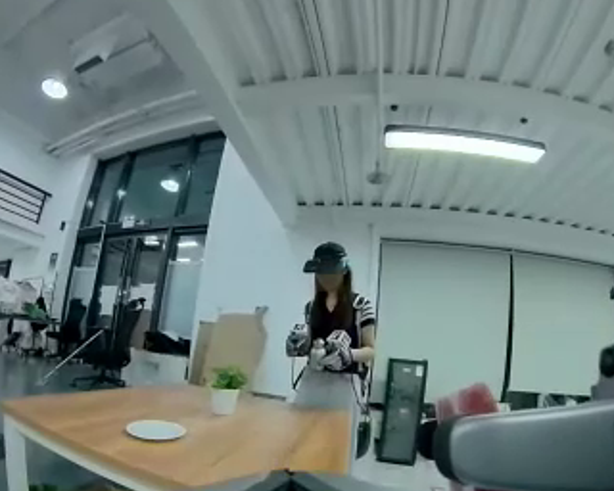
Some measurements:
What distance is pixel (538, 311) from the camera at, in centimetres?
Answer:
Around 320.8 centimetres.
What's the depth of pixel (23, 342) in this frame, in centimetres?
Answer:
Around 346.7 centimetres.
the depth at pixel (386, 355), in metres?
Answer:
Around 3.291 metres.
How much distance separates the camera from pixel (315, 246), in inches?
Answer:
Around 148.5 inches.
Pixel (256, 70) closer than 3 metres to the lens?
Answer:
Yes.
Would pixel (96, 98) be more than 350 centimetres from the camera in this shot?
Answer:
Yes.
